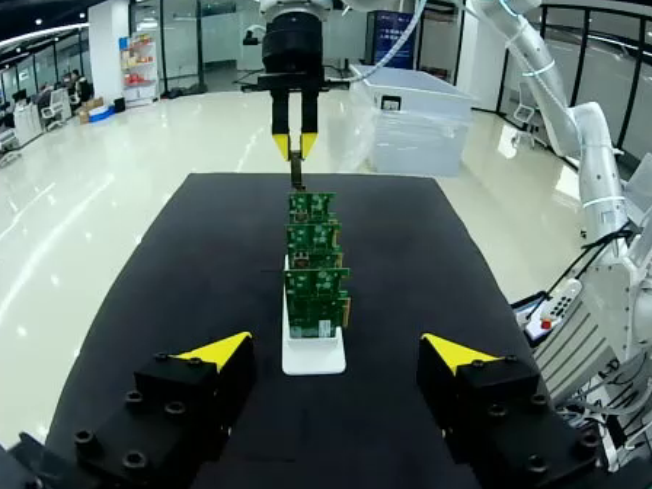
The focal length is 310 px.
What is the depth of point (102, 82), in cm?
397.6
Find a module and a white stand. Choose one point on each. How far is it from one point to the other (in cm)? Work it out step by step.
Module: pixel (317, 300), depth ≈ 31.9 cm
White stand: pixel (304, 357), depth ≈ 36.6 cm
Gap across the image ≈ 9.2 cm
Depth gap = 36.6 - 31.9 = 4.7 cm
Distance = √(gap across the image² + depth gap²) = √(9.2² + 4.7²) = 10.3 cm
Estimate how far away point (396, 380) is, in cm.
35.1
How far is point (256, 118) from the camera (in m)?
3.794
